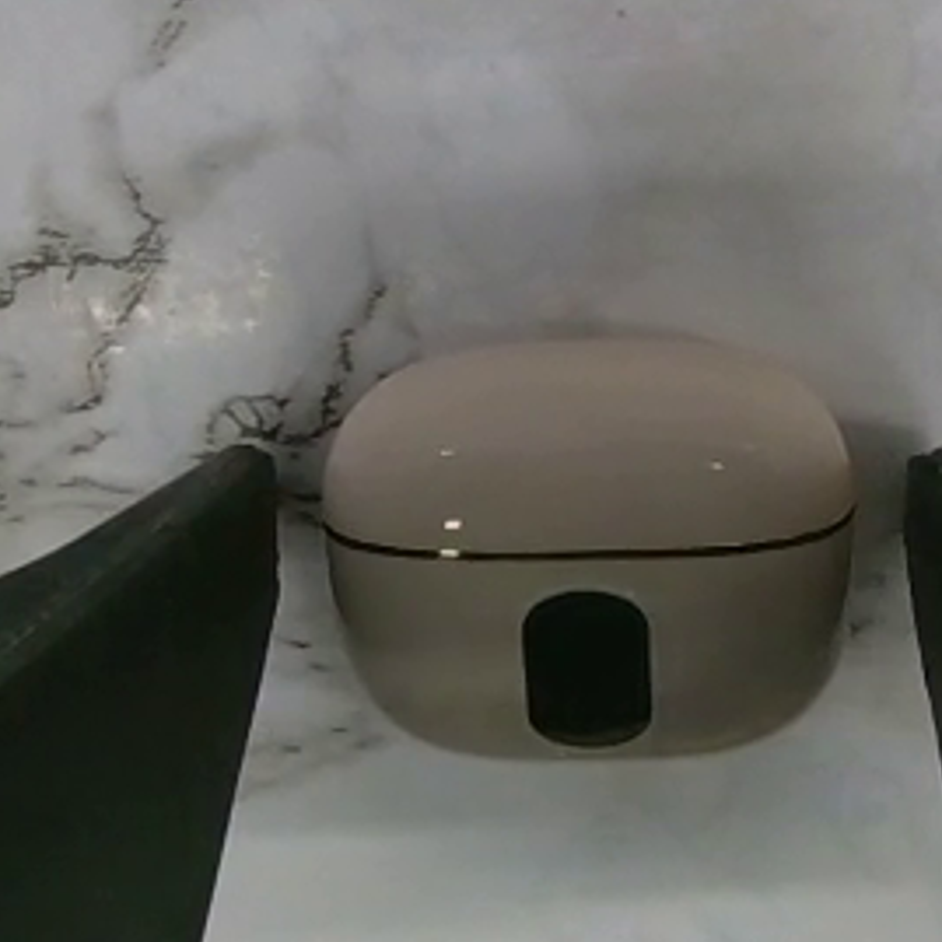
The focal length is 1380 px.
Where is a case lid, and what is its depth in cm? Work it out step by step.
Pixel: (590, 446)
Edges: (332, 454), (840, 442)
Size in pixels = √((840 - 332)² + (454 - 442)²) = 508 px
Physical size ≈ 5.0 cm
Depth = focal length × physical size / size in pixels = 1380 × 5.0 / 508 = 13.6 cm
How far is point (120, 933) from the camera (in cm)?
10.5
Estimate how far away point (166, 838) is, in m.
0.114
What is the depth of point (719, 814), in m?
0.169
